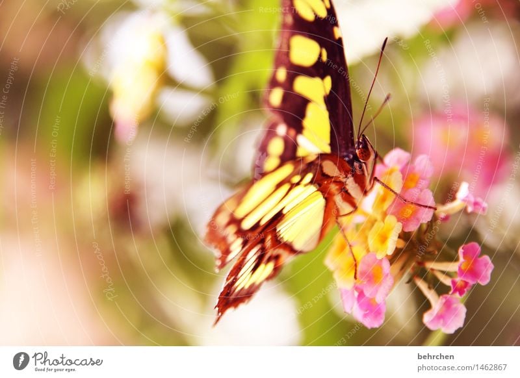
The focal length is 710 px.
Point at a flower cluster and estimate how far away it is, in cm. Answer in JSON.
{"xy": [404, 246], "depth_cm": 10.9}
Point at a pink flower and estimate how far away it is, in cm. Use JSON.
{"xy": [465, 145], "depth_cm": 11.2}
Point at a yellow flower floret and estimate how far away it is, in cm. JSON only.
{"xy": [384, 236], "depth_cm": 10.8}
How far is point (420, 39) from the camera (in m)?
0.110
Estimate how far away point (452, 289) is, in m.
0.111
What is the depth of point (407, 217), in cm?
10.8
